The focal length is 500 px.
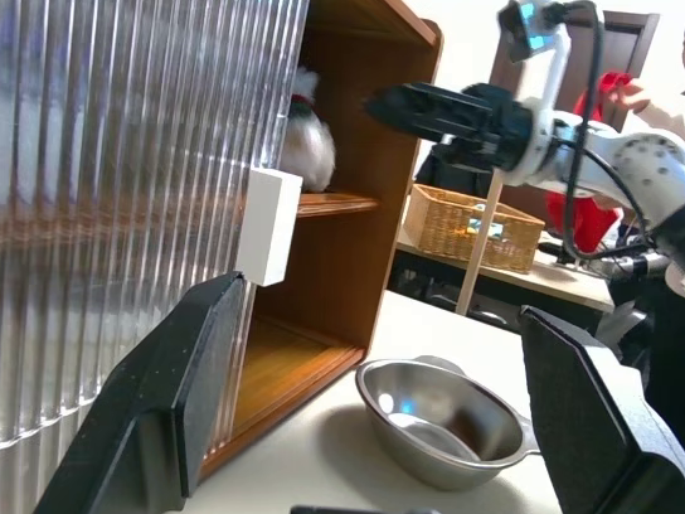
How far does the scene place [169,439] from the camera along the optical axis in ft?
0.229

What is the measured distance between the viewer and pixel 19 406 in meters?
0.180

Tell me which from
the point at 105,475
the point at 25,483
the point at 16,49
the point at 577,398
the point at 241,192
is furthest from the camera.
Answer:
the point at 241,192

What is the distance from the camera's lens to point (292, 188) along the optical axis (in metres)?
0.265

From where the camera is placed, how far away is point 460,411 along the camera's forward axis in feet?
1.424

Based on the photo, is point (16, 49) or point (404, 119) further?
point (404, 119)

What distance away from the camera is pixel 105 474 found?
2.44 inches

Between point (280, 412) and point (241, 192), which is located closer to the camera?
point (241, 192)

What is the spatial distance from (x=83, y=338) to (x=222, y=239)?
0.084 metres

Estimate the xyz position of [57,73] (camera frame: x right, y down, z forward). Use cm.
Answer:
(-9.1, -5.9, 15.9)

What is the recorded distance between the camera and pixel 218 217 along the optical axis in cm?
25.0

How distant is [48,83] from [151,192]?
59mm

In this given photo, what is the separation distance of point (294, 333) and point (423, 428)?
0.168 meters

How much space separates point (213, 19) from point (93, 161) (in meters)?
0.083

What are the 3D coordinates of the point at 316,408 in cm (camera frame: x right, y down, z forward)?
(-2.2, 13.3, 43.0)

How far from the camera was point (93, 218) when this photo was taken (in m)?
0.187

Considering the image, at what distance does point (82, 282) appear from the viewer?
7.48 inches

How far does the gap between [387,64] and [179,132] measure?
11.35 inches

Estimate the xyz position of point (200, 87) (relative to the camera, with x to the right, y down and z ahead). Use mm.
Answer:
(-61, -74, 217)

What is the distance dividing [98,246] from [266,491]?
0.210 meters

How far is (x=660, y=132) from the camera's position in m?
0.355

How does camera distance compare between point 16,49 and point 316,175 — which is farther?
point 316,175

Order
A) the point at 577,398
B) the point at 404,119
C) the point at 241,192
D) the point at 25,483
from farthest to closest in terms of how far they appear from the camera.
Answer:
the point at 404,119, the point at 241,192, the point at 25,483, the point at 577,398
